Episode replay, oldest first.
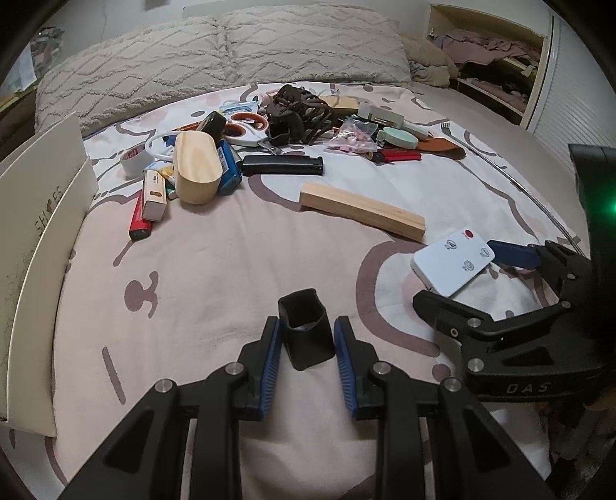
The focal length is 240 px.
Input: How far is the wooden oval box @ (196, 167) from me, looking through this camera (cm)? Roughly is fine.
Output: Seen from the camera, the wooden oval box @ (196, 167) lies at a depth of 17 cm.
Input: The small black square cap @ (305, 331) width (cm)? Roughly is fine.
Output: To grasp the small black square cap @ (305, 331), the gripper must open about 2 cm.
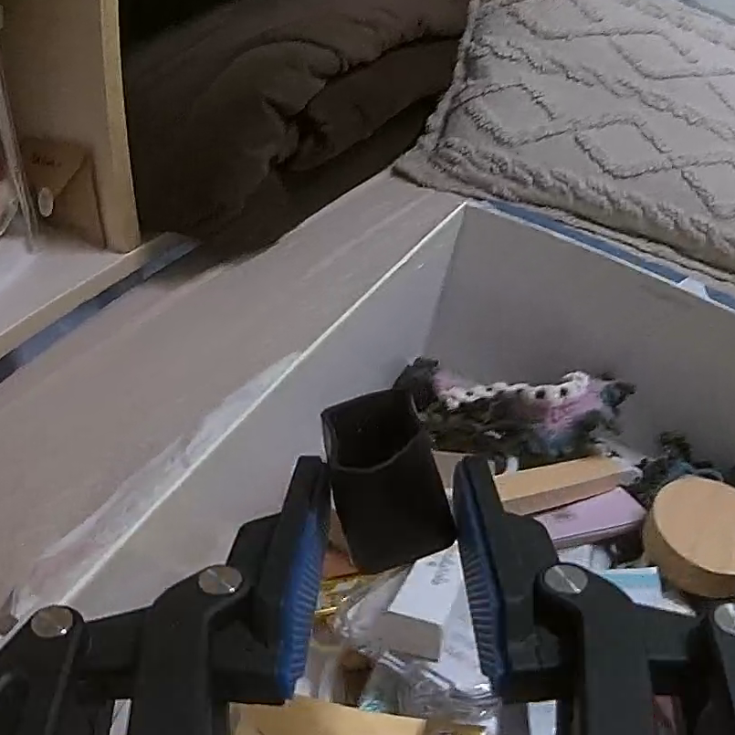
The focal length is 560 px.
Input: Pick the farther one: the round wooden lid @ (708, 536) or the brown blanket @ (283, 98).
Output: Of the round wooden lid @ (708, 536) and the brown blanket @ (283, 98), the more distant from the viewpoint is the brown blanket.
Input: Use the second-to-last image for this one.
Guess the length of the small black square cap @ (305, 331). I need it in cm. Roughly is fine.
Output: The true length of the small black square cap @ (305, 331), not its pixel size, is 4 cm.
